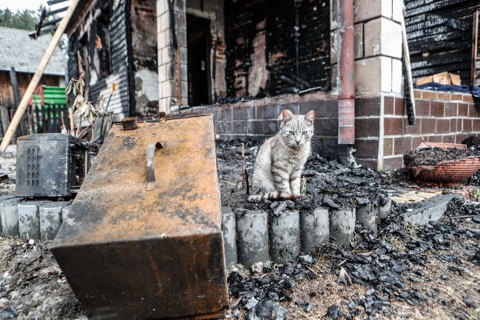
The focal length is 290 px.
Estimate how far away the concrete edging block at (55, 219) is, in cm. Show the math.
Edge pixels: (53, 201), (53, 239)
True size ≈ 29.9 cm
Apparent size = 239 − 201 = 38 px
Depth = focal length × true size / apparent size = 290 × 29.9 / 38 = 228.2 cm
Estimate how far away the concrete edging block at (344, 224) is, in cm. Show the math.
Edge pixels: (347, 208), (347, 246)
True size ≈ 28.9 cm
Apparent size = 246 − 208 = 38 px
Depth = focal length × true size / apparent size = 290 × 28.9 / 38 = 220.6 cm
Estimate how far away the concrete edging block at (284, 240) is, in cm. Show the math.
Edge pixels: (284, 211), (284, 262)
True size ≈ 37.2 cm
Apparent size = 262 − 211 = 51 px
Depth = focal length × true size / apparent size = 290 × 37.2 / 51 = 211.5 cm
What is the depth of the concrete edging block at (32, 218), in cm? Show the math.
Edge pixels: (34, 200), (34, 240)
True size ≈ 31.9 cm
Apparent size = 240 − 200 = 40 px
Depth = focal length × true size / apparent size = 290 × 31.9 / 40 = 231.3 cm
